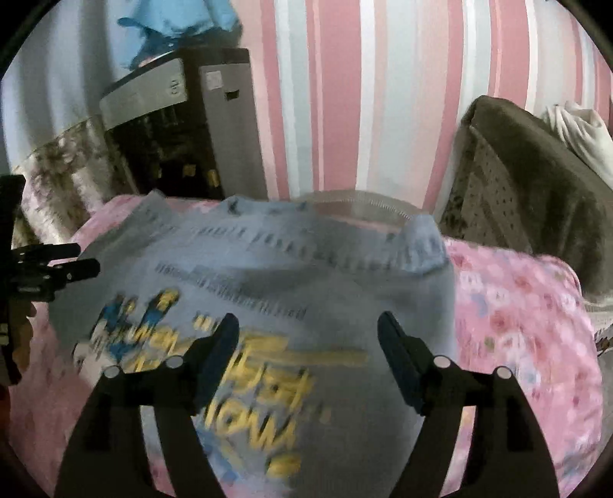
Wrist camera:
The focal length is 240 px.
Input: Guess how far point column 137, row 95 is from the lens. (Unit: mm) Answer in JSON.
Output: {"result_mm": 350}
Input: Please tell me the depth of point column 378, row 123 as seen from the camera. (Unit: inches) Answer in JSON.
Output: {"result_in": 23.6}
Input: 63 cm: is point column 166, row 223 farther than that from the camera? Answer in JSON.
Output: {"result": false}
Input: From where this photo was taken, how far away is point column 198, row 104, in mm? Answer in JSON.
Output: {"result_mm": 394}
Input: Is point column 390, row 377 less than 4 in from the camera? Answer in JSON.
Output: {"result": false}
